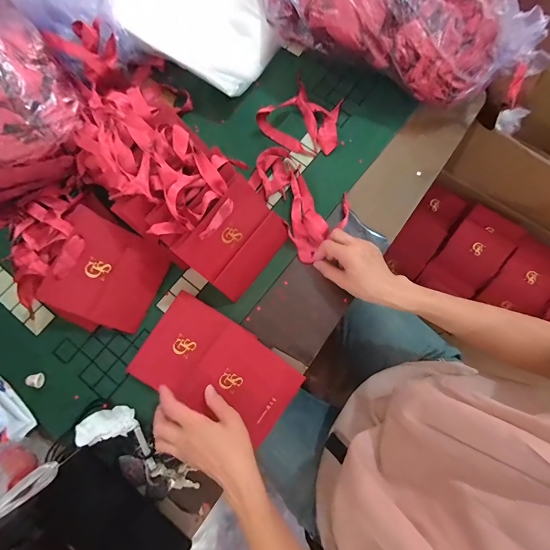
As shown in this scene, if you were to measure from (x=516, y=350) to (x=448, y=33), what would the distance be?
1.464 feet

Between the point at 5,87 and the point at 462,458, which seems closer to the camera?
the point at 462,458

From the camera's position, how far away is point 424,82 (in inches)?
19.02

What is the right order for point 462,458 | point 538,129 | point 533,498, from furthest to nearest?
1. point 538,129
2. point 462,458
3. point 533,498

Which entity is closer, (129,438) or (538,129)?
(129,438)

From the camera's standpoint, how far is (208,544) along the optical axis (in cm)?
77.7

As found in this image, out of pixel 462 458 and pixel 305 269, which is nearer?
pixel 462 458

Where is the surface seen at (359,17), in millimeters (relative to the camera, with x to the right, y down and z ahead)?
(120, -367, 445)

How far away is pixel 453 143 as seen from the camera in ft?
1.741

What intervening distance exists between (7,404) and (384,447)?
51.7 centimetres

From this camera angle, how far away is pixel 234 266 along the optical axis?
0.458 m

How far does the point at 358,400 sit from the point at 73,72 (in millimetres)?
680

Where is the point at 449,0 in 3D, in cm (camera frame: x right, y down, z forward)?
(25.1, -39.4, 44.7)

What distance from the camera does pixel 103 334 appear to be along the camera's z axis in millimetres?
481

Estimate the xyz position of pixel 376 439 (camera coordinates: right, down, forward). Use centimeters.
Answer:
(12.7, 20.6, 38.9)

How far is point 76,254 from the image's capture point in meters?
0.441

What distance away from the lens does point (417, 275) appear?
85.2 cm

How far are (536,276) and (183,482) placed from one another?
886 mm

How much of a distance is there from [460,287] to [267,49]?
0.722 meters

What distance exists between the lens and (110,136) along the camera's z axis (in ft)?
1.399

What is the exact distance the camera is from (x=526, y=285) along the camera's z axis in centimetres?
77.7

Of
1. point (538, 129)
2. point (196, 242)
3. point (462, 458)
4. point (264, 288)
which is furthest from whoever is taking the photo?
point (538, 129)

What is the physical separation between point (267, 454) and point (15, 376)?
40.6 cm
